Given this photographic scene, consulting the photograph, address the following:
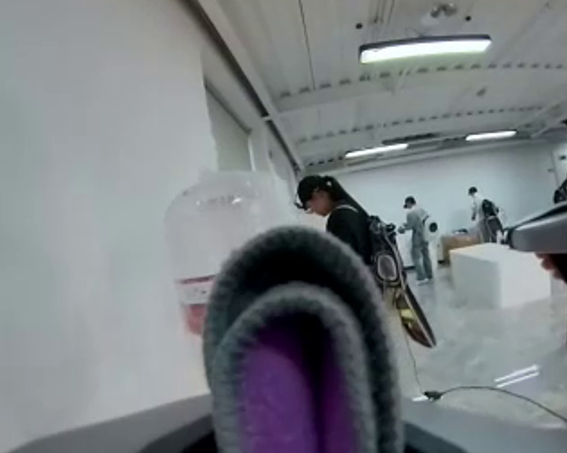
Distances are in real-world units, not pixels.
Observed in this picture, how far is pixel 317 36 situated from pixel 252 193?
7.346 ft

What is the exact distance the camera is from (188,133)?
47.80 inches

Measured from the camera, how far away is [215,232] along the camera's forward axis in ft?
1.359

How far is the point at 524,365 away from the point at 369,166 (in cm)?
324.4

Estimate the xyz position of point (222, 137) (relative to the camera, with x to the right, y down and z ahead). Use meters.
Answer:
(-0.501, -0.733, 2.166)

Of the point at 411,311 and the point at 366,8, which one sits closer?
the point at 411,311

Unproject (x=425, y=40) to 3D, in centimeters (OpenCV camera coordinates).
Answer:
(108.0, -148.8, 175.9)

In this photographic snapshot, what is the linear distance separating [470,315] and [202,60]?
3.435m

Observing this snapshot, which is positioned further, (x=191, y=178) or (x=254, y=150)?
(x=254, y=150)

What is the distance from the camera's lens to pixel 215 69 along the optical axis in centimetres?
187.6

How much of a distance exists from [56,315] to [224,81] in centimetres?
209.3

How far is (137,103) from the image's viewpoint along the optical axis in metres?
0.875

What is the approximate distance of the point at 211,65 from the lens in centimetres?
182.1

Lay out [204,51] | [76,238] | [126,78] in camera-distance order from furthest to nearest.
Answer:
[204,51] > [126,78] > [76,238]

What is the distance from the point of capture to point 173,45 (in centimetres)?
119.6

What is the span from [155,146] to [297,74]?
6.945ft

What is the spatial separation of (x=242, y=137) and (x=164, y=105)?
1803 millimetres

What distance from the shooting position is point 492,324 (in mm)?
2119

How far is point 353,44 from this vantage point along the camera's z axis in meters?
2.169

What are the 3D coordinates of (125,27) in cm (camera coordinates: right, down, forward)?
(-59.3, -75.2, 82.8)

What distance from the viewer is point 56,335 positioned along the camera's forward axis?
430 mm

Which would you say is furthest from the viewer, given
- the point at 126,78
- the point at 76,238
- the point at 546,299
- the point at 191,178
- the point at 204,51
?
the point at 546,299
